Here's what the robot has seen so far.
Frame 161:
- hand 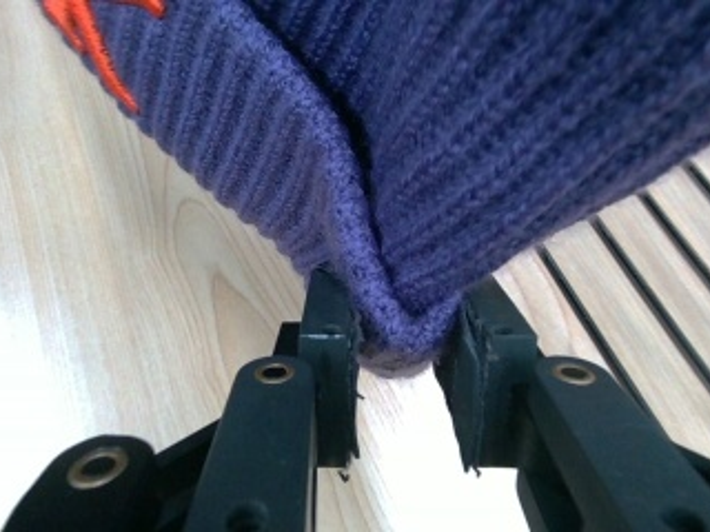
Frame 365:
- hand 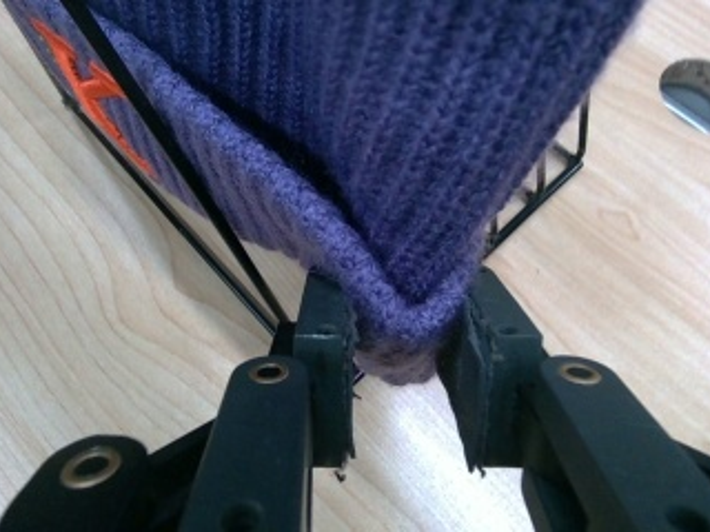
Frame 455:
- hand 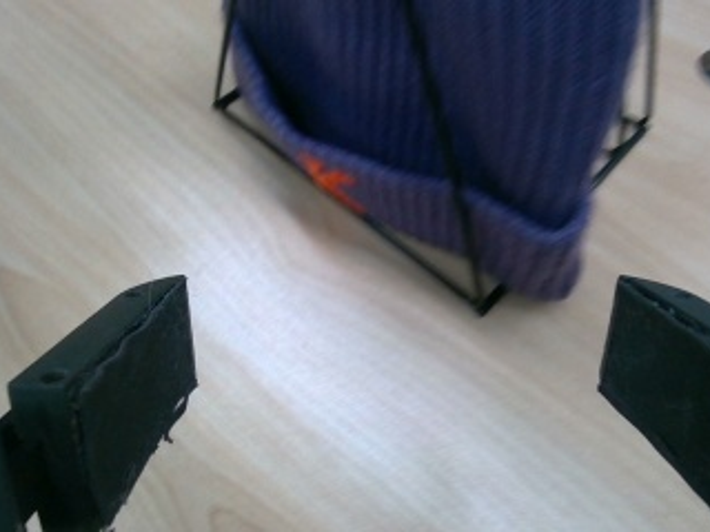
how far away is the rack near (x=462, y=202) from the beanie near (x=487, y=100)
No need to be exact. 4 cm.
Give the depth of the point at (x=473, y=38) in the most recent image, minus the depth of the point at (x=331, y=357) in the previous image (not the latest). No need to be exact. 7 cm.
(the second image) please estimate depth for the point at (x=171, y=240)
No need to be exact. 20 cm.
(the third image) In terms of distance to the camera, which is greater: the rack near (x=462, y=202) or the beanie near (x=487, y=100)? The rack.
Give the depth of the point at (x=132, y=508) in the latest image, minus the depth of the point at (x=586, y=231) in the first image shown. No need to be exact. -5 cm.
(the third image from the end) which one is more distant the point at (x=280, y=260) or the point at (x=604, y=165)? The point at (x=280, y=260).
